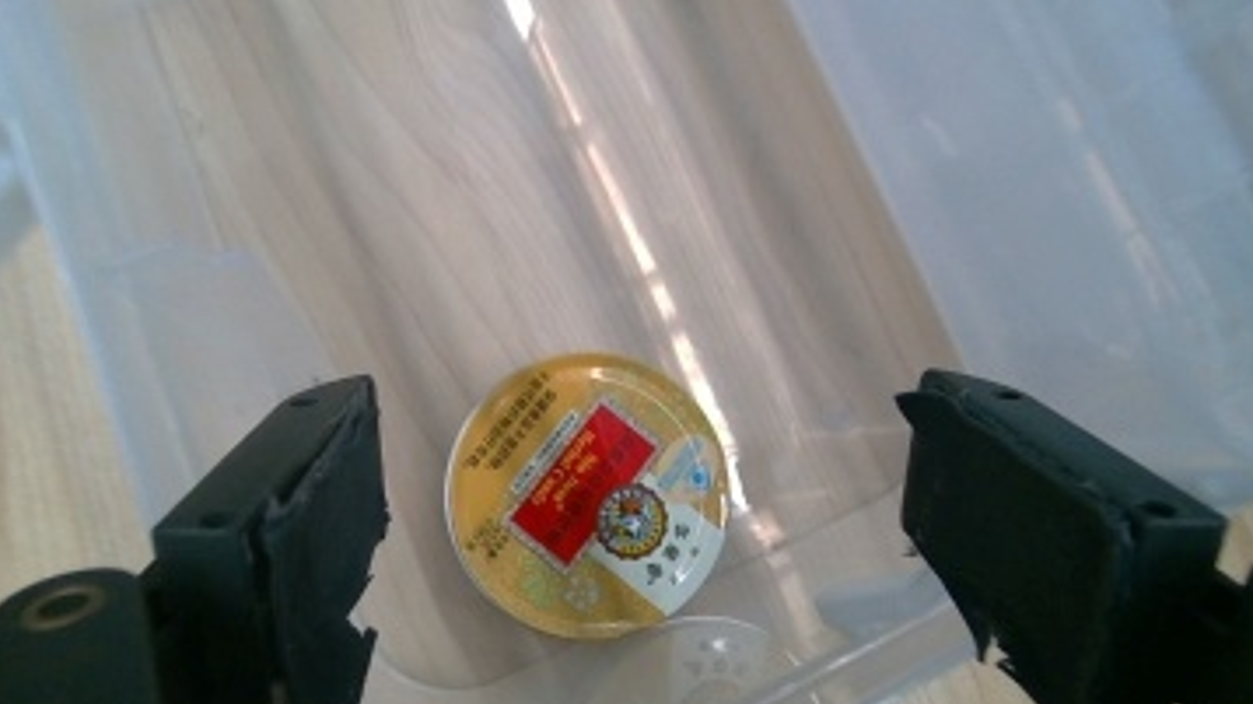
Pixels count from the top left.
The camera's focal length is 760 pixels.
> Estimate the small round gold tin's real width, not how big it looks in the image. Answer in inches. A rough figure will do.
3
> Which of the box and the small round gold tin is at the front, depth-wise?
small round gold tin
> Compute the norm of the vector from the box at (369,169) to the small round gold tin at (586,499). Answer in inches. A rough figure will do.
4
